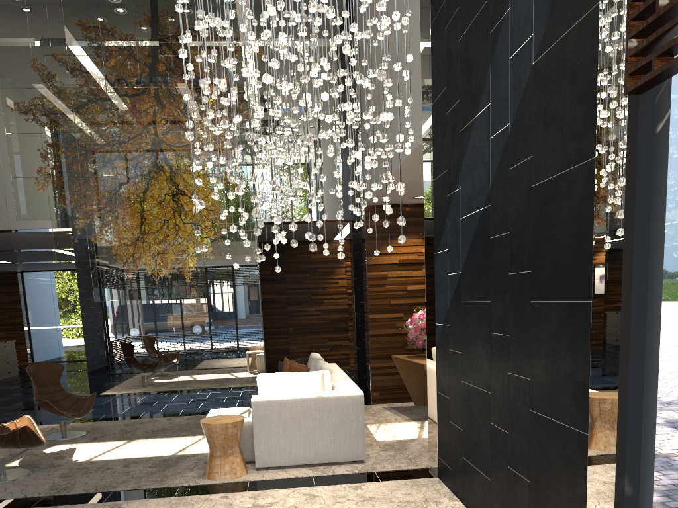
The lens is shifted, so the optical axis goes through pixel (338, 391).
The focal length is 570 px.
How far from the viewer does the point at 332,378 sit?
6.02 meters

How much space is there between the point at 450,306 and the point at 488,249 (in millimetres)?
850

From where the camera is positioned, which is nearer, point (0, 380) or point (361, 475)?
point (361, 475)

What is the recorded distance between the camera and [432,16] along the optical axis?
423 cm

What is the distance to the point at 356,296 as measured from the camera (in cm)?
913

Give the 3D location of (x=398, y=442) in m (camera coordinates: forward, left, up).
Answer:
(6.04, -0.63, -0.55)

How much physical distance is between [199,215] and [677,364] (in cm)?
734

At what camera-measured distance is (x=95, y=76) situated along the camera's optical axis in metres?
7.65

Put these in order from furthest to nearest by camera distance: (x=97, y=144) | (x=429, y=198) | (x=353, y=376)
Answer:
(x=353, y=376)
(x=97, y=144)
(x=429, y=198)

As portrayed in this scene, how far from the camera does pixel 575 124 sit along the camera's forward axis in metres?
2.37

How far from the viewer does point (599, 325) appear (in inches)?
89.6

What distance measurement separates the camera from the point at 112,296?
26.6 feet

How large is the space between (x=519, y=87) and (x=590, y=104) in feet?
2.41

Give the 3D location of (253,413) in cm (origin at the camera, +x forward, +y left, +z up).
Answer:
(515, 77, -20)

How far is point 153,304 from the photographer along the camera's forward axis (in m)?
9.06

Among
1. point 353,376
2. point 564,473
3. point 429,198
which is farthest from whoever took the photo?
point 353,376

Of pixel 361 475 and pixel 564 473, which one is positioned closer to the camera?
pixel 564 473

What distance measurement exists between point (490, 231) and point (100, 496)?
12.0ft

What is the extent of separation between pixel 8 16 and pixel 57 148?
2.38m

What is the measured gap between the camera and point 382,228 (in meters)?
7.92

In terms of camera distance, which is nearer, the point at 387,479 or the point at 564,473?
the point at 564,473

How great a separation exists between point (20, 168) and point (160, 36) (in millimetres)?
2599

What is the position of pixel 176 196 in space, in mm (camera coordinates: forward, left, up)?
(7990, 2275, 2721)
